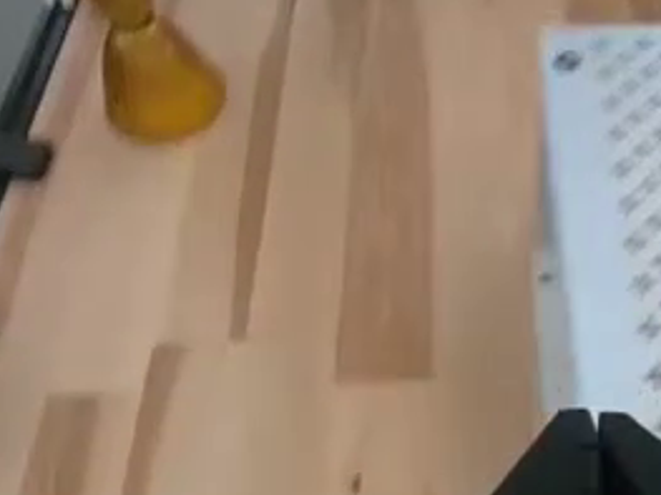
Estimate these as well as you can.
For this image, determine the depth of the point at (370, 430). Use a full sentence.
The depth at the point at (370, 430) is 14.5 inches.
Tell me if the point at (649, 466) is nearer to the camera than 4.6 inches.
yep
Estimate depth: the point at (242, 433). Use a full sentence.
Relative to the camera, the point at (242, 433) sits at a depth of 14.9 inches.
I need to know which of the point at (250, 458) and the point at (212, 260) is farther from the camera. Use a full sentence.
For the point at (250, 458) versus the point at (212, 260), the deeper object is the point at (212, 260).
